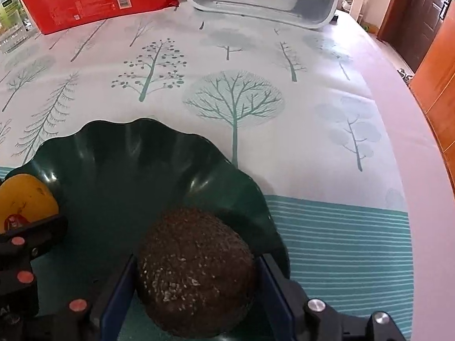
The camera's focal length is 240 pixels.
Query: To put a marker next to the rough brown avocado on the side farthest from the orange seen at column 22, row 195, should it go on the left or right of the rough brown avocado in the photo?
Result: right
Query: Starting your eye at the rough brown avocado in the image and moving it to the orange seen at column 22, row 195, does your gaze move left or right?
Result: left
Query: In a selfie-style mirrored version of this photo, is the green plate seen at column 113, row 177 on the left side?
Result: no
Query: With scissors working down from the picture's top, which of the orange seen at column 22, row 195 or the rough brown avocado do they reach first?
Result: the orange
